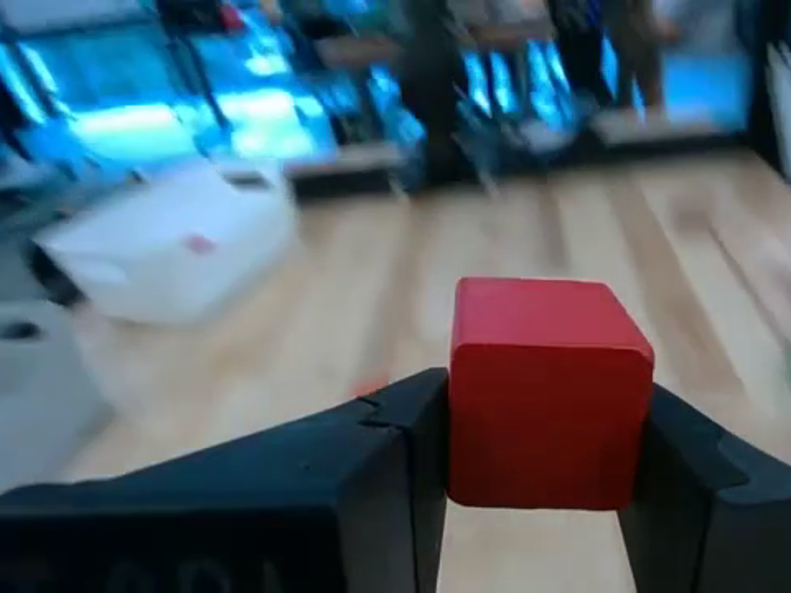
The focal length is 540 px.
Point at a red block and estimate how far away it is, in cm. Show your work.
Location: (549, 414)
Edge pixels: (449, 390), (648, 398)
Apparent size = sqrt((648 - 449)^2 + (398 - 390)^2) = 199 px
Real size ≈ 3.0 cm
Distance from the camera = focal length * real size / apparent size = 540 * 3.0 / 199 = 8.1 cm
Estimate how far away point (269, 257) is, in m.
0.548
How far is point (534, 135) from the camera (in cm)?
65.6
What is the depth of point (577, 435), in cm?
8.1
